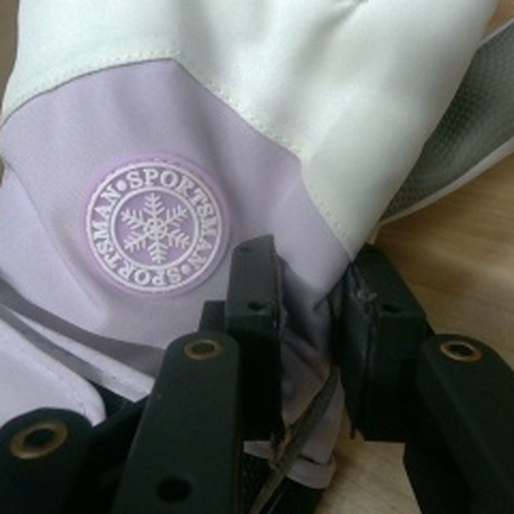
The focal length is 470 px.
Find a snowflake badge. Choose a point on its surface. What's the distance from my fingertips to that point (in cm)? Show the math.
Where the fingertips would meet: pixel (295, 283), depth ≈ 11.2 cm
Snowflake badge: pixel (157, 225), depth ≈ 8.6 cm
Ahead = object depth − fingertip depth = 8.6 − 11.2 = -2.6 cm
Right of the fingertips ≈ -2.8 cm
Down from the fingertips ≈ -1.2 cm
Straight-line distance = √(ahead² + right² + down²) = √((-2.6)² + (-2.8)² + (-1.2)²) = 4.0 cm
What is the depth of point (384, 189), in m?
0.083
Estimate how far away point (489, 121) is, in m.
0.095
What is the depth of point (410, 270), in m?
0.138
